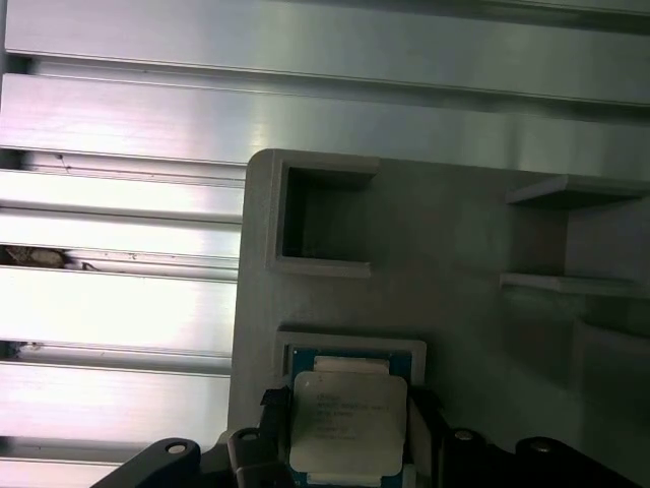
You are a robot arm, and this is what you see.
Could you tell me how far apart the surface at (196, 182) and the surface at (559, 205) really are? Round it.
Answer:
The distance is about 15 centimetres.
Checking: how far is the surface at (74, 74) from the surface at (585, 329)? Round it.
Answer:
24 centimetres or so.
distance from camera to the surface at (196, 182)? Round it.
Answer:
It's 17 centimetres away.
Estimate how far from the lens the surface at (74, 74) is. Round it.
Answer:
Roughly 17 centimetres from the viewpoint.
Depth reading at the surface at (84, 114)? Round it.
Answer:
Somewhere near 16 centimetres.
